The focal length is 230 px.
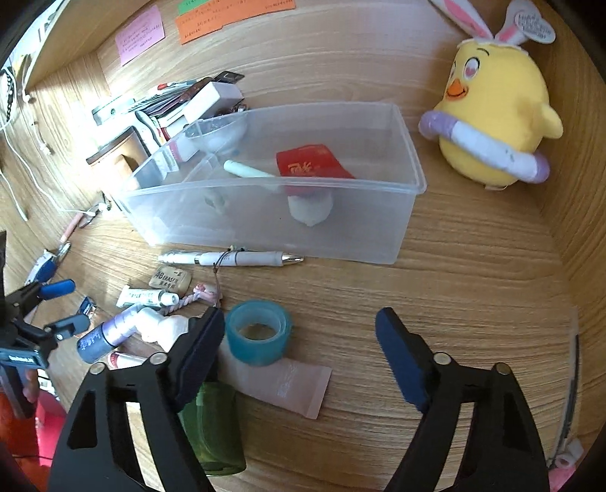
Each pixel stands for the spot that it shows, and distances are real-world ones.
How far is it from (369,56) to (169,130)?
31.9 cm

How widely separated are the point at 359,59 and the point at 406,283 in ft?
0.991

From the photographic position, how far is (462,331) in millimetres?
122

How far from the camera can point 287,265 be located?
7.19 inches

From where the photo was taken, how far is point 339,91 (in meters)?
0.285

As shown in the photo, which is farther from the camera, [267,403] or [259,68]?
[259,68]

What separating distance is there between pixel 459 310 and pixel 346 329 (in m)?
0.082

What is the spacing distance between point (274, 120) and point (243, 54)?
16.7 centimetres

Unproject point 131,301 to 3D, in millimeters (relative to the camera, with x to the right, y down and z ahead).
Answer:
(-153, 45, 170)

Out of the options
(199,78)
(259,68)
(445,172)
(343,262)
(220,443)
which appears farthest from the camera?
(199,78)

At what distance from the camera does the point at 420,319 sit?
135 millimetres

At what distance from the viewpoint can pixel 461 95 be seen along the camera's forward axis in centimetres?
14.7

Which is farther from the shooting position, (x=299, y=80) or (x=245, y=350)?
(x=299, y=80)

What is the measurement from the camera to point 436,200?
0.657 ft

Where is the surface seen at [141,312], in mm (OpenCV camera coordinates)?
(-120, 46, 145)

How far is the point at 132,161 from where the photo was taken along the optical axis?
0.252m

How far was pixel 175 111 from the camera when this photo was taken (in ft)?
0.922

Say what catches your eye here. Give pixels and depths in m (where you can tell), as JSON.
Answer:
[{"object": "white pen", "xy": [235, 259], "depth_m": 0.184}, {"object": "pink tube", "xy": [292, 386], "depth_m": 0.123}, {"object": "small tube", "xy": [146, 297], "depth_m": 0.165}, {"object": "eraser", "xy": [171, 280], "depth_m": 0.179}, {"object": "yellow chick plush", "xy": [492, 112]}, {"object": "green bottle", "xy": [212, 428], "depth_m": 0.087}]
